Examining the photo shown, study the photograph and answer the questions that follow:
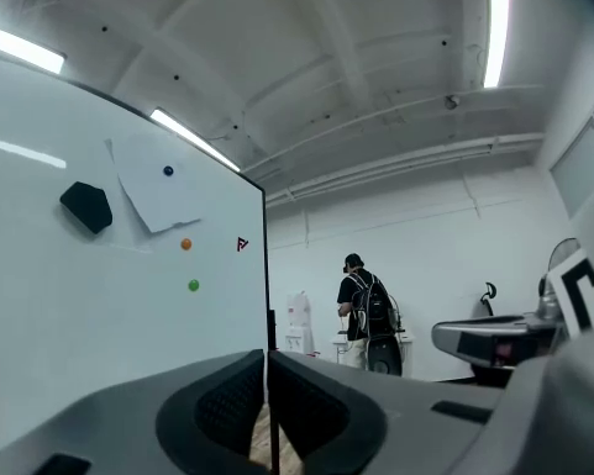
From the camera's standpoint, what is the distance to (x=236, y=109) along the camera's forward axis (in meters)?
2.395

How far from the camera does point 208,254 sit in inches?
21.11

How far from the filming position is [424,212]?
2529mm

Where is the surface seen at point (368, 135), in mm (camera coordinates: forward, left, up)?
(2897, -1201, 1684)

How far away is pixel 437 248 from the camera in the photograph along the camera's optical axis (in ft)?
7.581

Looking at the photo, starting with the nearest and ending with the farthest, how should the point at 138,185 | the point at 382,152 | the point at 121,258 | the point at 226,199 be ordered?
the point at 121,258 → the point at 138,185 → the point at 226,199 → the point at 382,152

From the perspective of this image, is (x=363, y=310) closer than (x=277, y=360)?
No

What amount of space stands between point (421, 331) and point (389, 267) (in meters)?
0.948

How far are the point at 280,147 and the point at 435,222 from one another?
2719 mm

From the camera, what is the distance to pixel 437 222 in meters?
2.404

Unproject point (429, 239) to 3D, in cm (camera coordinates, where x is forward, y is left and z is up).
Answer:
(239.5, -183.3, 0.2)

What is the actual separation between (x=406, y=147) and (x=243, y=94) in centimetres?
248.1

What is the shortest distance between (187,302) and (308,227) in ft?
9.386

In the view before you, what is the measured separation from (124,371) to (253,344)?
0.438 m

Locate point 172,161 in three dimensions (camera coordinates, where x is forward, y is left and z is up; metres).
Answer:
(0.491, 0.379, 0.253)

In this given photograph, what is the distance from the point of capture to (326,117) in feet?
9.085

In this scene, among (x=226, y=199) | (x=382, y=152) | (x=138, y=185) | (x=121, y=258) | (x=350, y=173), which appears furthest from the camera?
(x=382, y=152)

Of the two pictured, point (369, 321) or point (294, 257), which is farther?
point (294, 257)

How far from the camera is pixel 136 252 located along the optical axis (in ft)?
1.122

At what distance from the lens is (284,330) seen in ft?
8.839

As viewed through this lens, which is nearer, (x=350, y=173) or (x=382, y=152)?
(x=350, y=173)

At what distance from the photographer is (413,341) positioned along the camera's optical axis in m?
1.621

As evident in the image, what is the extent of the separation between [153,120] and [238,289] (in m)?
0.650
